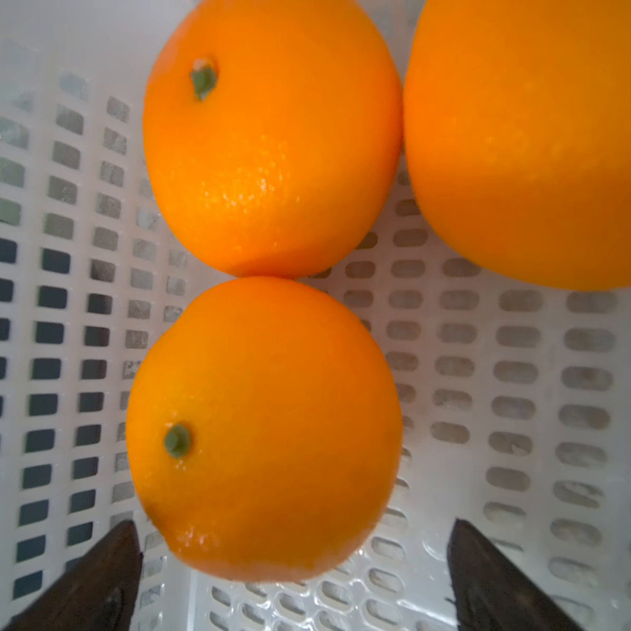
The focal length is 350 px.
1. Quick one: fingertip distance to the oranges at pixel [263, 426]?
about 0.040 m
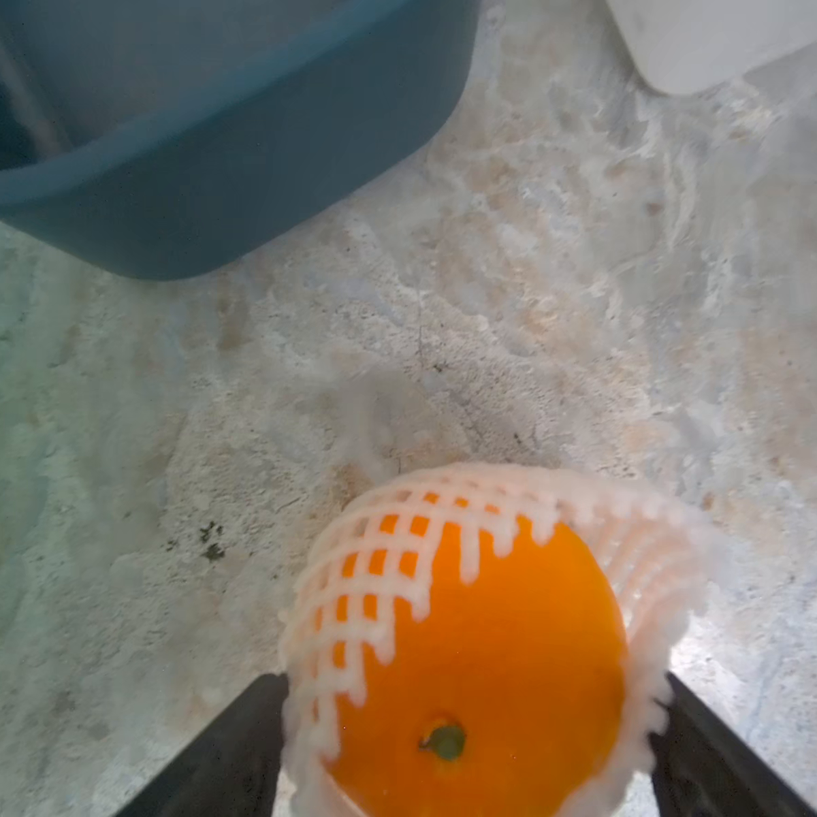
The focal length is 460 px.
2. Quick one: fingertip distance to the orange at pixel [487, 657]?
about 0.015 m
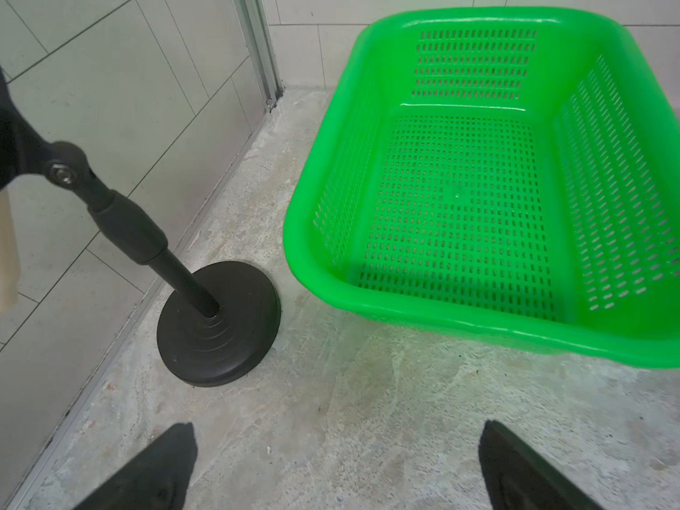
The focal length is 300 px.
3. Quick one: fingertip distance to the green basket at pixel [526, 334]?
about 0.112 m
